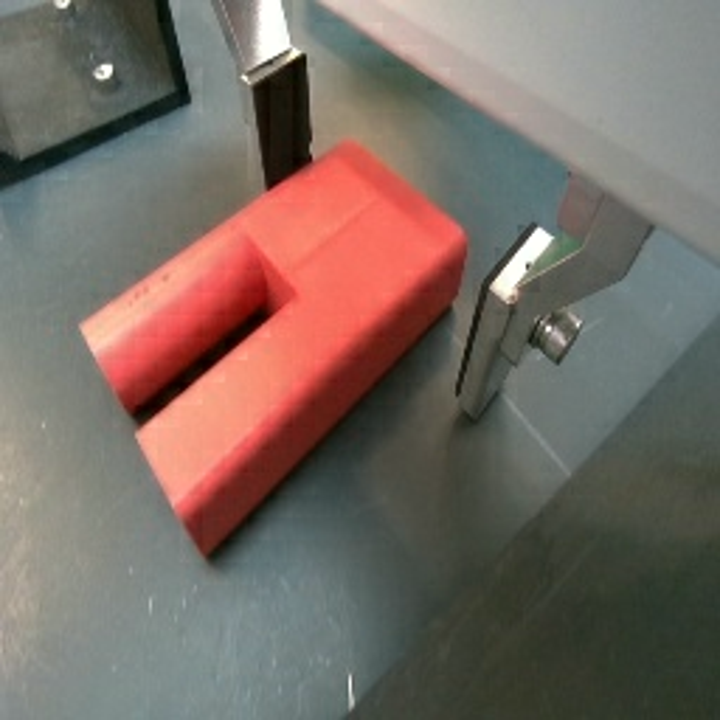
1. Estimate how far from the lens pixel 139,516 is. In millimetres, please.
119 mm.
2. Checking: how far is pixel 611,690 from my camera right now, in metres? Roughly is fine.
0.07 m.
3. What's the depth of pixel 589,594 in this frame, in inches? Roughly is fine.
3 in.
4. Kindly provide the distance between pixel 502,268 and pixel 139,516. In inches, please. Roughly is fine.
4 in.
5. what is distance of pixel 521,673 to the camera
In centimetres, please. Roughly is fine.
8 cm.
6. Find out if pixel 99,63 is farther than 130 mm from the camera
Yes.
